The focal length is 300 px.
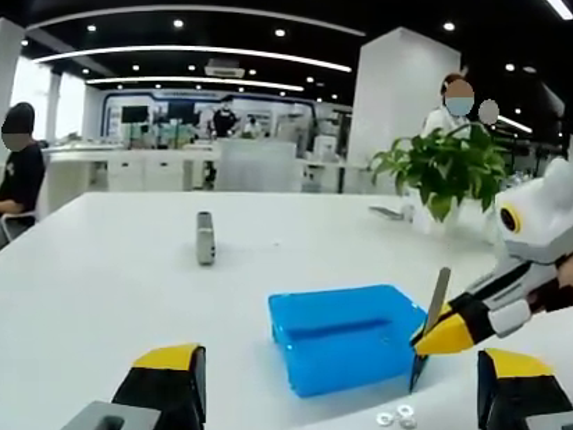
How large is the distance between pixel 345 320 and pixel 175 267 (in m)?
0.309

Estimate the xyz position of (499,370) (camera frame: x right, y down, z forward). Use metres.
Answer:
(0.069, 0.055, 0.069)

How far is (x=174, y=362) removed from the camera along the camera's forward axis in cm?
9.2

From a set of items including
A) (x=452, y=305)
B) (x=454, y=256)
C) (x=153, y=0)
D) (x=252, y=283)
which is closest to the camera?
(x=452, y=305)

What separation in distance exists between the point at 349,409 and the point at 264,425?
8.0 centimetres

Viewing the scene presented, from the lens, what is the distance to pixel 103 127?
5.183 m

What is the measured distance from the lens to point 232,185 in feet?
5.470

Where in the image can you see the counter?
[92, 291]

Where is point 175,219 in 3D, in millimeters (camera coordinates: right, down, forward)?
(-305, 12, 767)

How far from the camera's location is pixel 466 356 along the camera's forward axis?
0.280 metres

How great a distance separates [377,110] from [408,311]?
10.784 feet

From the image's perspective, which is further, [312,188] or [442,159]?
[312,188]

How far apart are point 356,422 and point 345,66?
5.311 m

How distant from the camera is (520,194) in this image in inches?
6.95

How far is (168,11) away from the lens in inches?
121.24

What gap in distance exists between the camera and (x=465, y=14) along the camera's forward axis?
214.8 centimetres

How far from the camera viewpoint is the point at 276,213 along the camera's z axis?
0.894m

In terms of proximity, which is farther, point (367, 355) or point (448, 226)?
point (448, 226)
